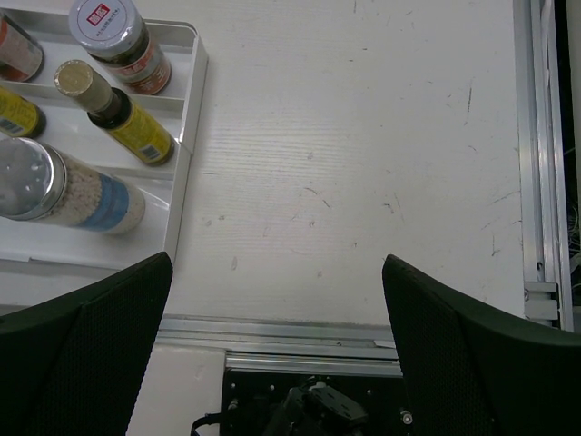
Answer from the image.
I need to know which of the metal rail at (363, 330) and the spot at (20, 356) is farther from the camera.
The farther one is the metal rail at (363, 330).
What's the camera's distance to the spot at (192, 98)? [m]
That's 0.378 m.
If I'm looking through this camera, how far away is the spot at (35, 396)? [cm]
Roughly 7.2 cm.
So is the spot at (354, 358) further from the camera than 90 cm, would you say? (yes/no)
no
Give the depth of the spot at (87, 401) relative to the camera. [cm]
Somewhere near 9.1 cm.
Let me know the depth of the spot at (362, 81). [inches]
Roughly 16.0 in from the viewpoint.
